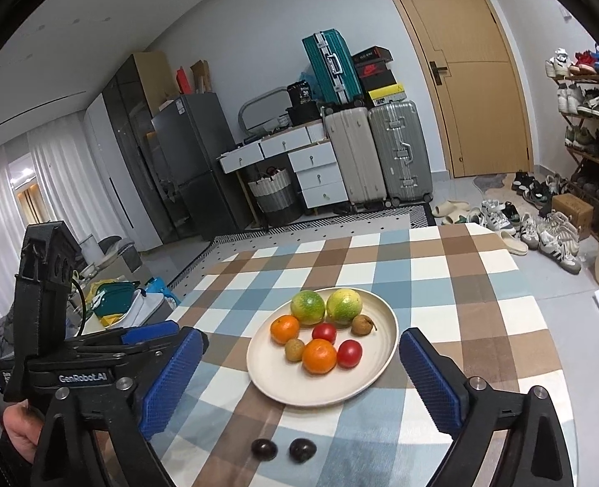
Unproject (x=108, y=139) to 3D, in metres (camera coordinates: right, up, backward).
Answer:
(-2.727, 1.557, -2.671)

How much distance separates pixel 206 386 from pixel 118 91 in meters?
3.650

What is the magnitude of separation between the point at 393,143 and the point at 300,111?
795mm

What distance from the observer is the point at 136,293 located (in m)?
0.856

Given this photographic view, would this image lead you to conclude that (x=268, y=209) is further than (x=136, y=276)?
Yes

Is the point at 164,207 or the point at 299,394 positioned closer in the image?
the point at 299,394

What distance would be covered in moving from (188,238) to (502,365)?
343.7cm

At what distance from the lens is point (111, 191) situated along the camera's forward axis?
310.6 cm

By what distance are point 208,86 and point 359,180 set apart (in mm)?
2051

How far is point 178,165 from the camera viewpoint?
241.3 centimetres

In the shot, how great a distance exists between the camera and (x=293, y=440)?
19.4 centimetres

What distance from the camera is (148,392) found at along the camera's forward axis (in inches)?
2.43

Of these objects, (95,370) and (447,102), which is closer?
(95,370)

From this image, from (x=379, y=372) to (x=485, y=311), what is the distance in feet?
0.582

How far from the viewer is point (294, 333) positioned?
1.090 ft

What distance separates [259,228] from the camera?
8.366 ft

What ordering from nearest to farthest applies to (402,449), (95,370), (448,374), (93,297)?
(448,374)
(95,370)
(402,449)
(93,297)

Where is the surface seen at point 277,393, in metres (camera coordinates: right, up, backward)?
(-0.026, -0.174, -0.261)

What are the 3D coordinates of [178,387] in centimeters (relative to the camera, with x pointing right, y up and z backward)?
(-4.8, -5.6, -8.0)

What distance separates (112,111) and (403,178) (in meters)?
3.629

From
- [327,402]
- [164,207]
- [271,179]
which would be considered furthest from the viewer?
[164,207]

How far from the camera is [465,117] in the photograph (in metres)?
2.036

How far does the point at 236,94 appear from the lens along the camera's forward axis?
2.450 meters
